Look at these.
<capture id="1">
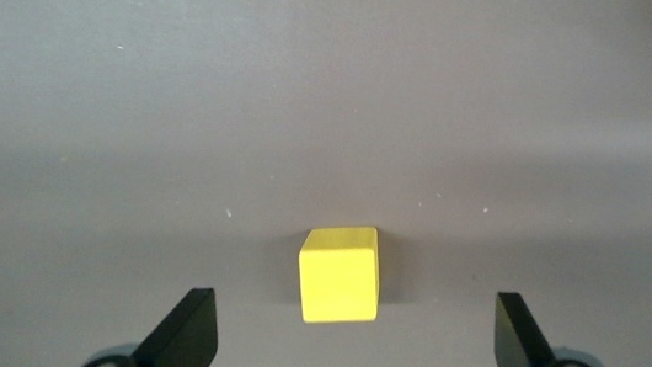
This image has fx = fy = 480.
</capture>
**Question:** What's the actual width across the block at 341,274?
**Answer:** ~52 mm

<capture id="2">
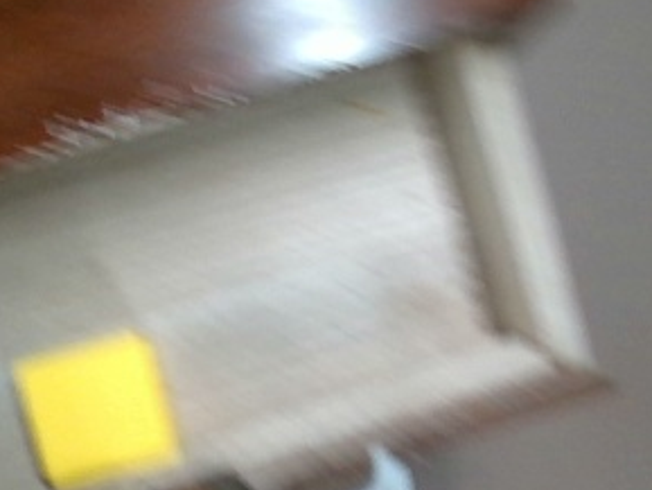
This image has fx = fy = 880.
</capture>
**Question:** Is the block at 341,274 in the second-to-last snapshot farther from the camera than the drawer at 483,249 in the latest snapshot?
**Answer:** nope

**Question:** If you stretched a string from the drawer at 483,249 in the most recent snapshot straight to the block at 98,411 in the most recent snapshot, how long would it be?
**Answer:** ~178 mm

